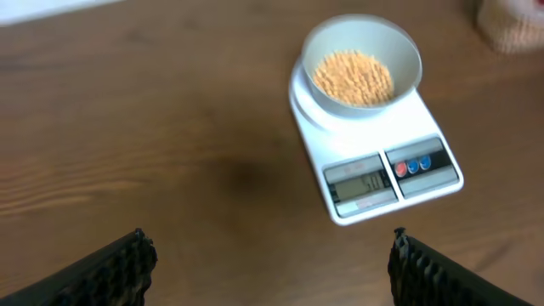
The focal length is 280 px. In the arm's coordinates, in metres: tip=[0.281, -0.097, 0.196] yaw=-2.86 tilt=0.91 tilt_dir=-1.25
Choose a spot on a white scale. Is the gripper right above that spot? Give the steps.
White scale: at (384, 162)
Where the gripper would land: (280, 275)
Gap right in the image ≈ 0.114 m
Gap up in the image ≈ 0.114 m
Image right, in the arm's axes = (cos(yaw), sin(yaw)) = (cos(-2.86), sin(-2.86)) = (-0.961, -0.278)
Image up, in the arm's axes = (-sin(yaw), cos(yaw)) = (0.278, -0.961)
Move = gap right × image right + gap up × image up = 0.114 × (-0.961, -0.278) + 0.114 × (0.278, -0.961) = (-0.078, -0.141) m
New position = tip + move = (0.281, -0.097) + (-0.078, -0.141) = (0.203, -0.238) m
Length of the move = √((-0.078)² + (-0.141)²) = 0.161 m
Lined up (within 0.02 m)? 0.161 ≥ 0.02, so no
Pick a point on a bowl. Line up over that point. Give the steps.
Bowl: at (363, 33)
Where the gripper would land: (280, 275)
Gap right in the image ≈ 0.097 m
Gap up in the image ≈ 0.255 m
Image right, in the arm's axes = (cos(yaw), sin(yaw)) = (cos(-2.86), sin(-2.86)) = (-0.961, -0.278)
Image up, in the arm's axes = (-sin(yaw), cos(yaw)) = (0.278, -0.961)
Move = gap right × image right + gap up × image up = 0.097 × (-0.961, -0.278) + 0.255 × (0.278, -0.961) = (-0.022, -0.272) m
New position = tip + move = (0.281, -0.097) + (-0.022, -0.272) = (0.259, -0.369) m
Length of the move = √((-0.022)² + (-0.272)²) = 0.273 m
Lined up already (within 0.02 m)? 0.273 ≥ 0.02, so no
